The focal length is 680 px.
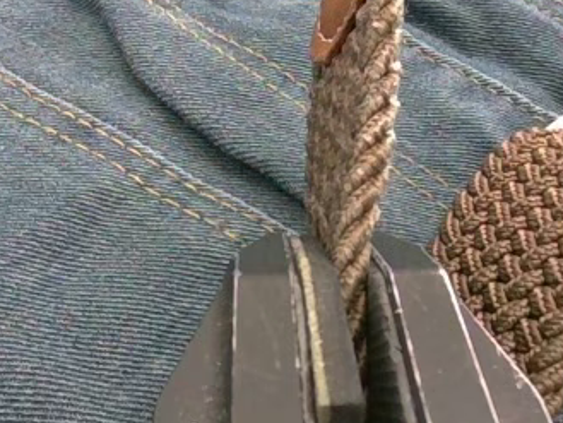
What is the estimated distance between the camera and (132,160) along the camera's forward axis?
5.58 inches

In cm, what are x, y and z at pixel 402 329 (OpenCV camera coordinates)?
(1.2, 1.2, 6.7)

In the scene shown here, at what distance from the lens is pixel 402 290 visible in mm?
71

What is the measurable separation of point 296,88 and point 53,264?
6.9 cm

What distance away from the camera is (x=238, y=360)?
0.208ft

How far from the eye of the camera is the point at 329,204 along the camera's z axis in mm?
85

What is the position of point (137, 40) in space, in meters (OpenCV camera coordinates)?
(-0.035, -0.041, 0.166)

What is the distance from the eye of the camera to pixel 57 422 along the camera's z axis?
0.10m

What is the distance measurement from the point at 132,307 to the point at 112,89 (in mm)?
61

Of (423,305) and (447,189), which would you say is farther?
(447,189)

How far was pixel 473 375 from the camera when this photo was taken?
0.06 metres

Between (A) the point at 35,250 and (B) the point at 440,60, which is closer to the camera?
(A) the point at 35,250

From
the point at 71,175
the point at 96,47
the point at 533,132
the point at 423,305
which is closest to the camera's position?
the point at 423,305

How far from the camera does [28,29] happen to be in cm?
17.2

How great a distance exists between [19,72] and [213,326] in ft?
0.38

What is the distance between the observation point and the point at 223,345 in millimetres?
66

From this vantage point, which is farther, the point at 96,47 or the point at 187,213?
the point at 96,47

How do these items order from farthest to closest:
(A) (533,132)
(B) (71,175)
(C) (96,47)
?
1. (C) (96,47)
2. (B) (71,175)
3. (A) (533,132)

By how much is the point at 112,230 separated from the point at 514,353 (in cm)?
7.7

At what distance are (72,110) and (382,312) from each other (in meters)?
0.10

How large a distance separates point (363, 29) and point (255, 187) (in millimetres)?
62

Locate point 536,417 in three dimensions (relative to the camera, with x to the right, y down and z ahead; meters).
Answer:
(0.023, 0.018, 0.060)

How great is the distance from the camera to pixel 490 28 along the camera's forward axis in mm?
183
